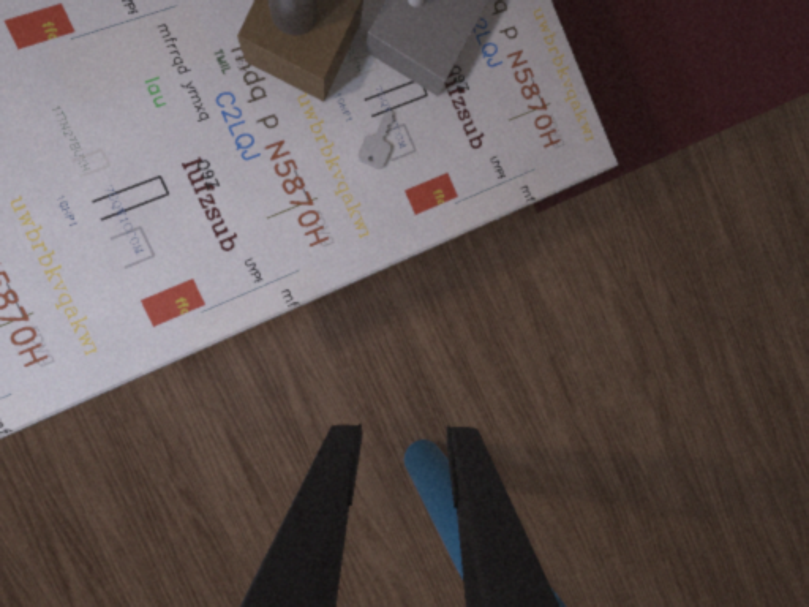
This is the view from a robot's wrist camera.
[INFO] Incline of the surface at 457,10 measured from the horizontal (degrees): 0
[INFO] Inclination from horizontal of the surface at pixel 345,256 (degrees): 0
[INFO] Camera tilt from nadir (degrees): 10
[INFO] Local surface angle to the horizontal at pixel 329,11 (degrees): 0
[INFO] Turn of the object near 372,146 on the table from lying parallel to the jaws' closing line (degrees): 68
